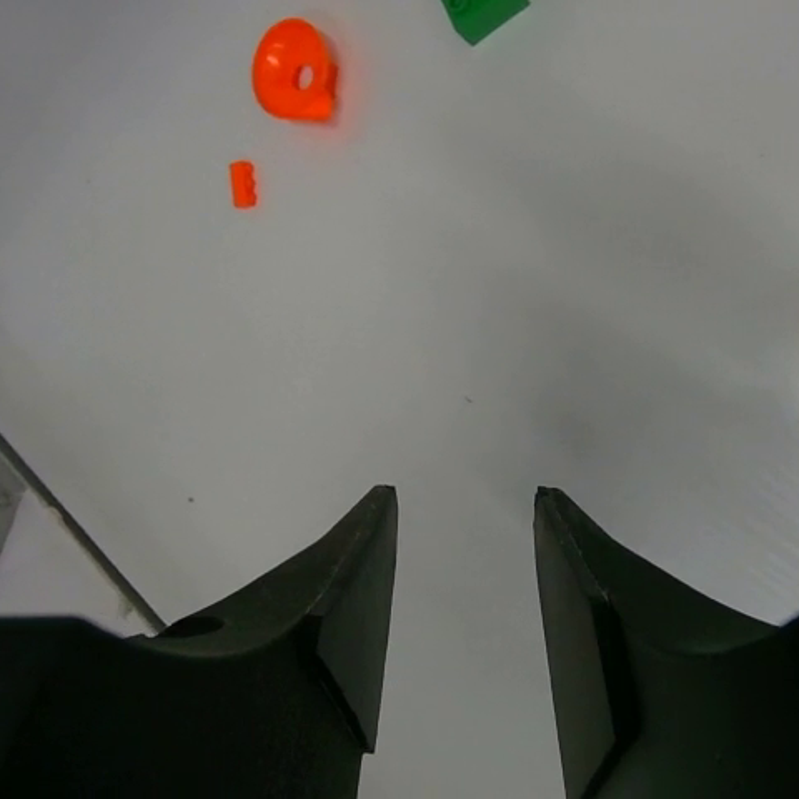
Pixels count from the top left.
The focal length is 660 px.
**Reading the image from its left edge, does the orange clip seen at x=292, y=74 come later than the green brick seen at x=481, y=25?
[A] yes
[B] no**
B

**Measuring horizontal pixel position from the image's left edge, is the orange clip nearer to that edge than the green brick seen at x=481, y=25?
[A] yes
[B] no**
A

